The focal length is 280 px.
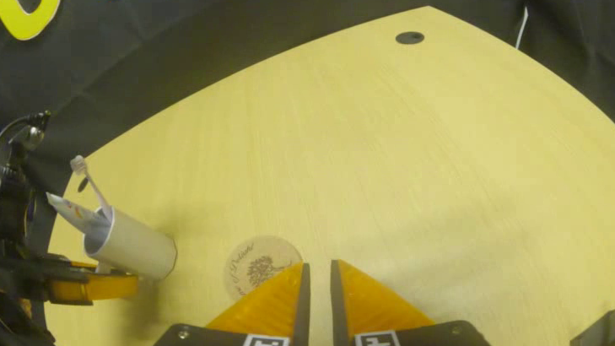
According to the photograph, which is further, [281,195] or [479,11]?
[479,11]

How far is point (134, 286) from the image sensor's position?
0.881ft

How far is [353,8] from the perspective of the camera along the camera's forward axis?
488mm

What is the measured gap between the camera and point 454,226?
224 millimetres

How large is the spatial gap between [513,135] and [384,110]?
0.175m

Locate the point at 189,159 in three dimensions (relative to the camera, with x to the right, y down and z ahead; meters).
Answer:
(-0.208, -0.025, 0.443)

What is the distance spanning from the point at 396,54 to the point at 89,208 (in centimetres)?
75.5

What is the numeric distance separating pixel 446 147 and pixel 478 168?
0.048m

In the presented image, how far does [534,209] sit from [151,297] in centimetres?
46.8

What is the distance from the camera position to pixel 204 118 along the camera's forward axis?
0.511 metres

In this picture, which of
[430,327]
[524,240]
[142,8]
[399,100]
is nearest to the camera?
[430,327]

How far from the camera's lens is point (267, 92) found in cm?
48.0

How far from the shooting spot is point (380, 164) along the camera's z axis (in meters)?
0.297

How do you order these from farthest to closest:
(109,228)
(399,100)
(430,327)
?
(399,100), (109,228), (430,327)

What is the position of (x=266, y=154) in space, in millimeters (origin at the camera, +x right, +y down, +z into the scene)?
(-59, -30, 377)

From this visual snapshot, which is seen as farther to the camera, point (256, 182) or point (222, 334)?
point (256, 182)

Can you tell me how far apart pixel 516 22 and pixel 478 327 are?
0.733m

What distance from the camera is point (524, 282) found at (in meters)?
0.162

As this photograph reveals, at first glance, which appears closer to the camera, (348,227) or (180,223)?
(348,227)

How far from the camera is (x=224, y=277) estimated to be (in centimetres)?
27.6

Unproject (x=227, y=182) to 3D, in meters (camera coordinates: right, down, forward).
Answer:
(-0.114, 0.017, 0.371)

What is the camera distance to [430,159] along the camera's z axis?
27.5cm

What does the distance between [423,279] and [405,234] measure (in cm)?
5.4
